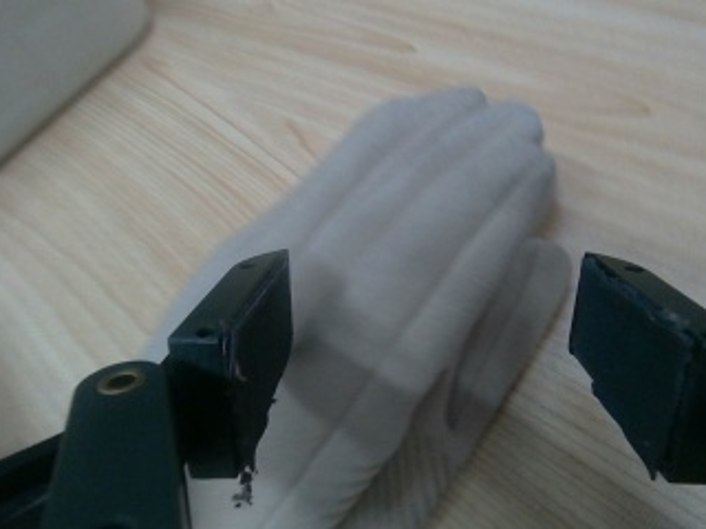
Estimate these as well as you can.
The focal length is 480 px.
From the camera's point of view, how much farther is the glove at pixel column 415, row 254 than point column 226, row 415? 3.7cm
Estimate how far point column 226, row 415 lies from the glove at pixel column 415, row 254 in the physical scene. 5.4cm
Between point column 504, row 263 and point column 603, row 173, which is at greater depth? point column 603, row 173
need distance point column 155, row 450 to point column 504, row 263 8.0cm
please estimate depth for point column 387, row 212 12.4cm
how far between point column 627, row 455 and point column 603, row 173 8.5cm
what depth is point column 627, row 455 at 10.9cm
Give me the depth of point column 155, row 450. 5.5cm
